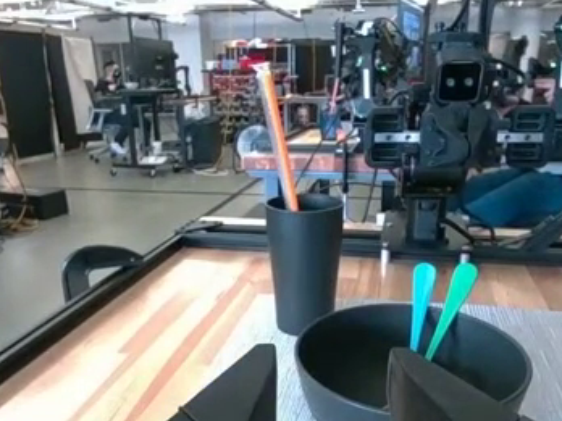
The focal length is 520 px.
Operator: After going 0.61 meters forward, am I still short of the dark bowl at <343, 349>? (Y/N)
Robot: N
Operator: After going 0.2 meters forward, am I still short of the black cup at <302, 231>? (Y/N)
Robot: Y
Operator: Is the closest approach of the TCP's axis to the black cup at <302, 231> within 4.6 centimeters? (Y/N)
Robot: N
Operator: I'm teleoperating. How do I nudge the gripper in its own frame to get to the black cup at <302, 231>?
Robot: 0.004 meters left, 0.065 meters down and 0.377 meters forward
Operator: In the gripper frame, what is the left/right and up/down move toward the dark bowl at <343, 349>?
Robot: 0.026 meters right and 0.130 meters down
